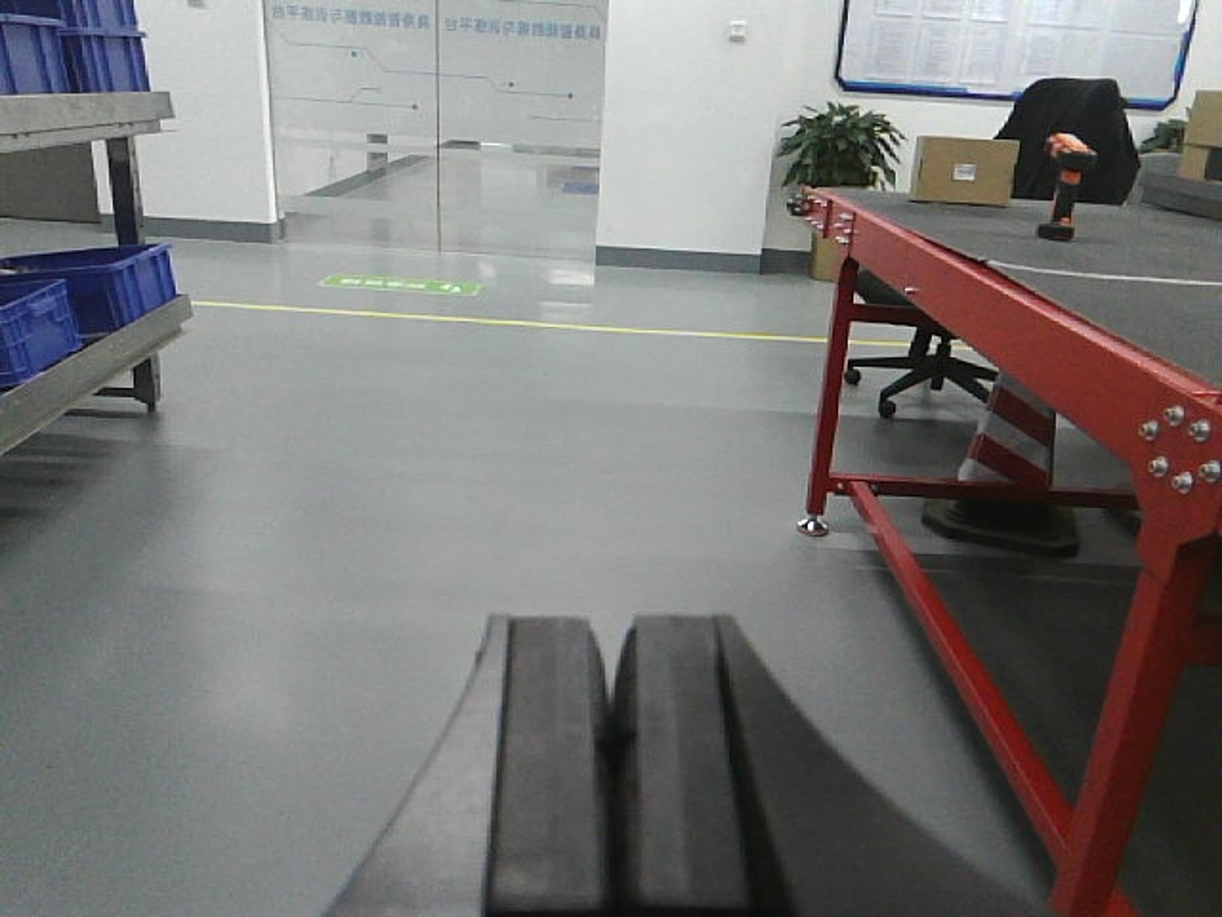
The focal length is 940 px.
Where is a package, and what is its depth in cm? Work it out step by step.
Position in the image: (961, 170)
Opposite edges: (914, 166), (1012, 173)
Size in pixels = √((1012 - 914)² + (173 - 166)²) = 98 px
Real size ≈ 22.8 cm
Depth = focal length · real size / size in pixels = 940 · 22.8 / 98 = 218.7 cm
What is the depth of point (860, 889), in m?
0.073
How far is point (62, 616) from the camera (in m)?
1.780
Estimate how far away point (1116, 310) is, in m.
1.168
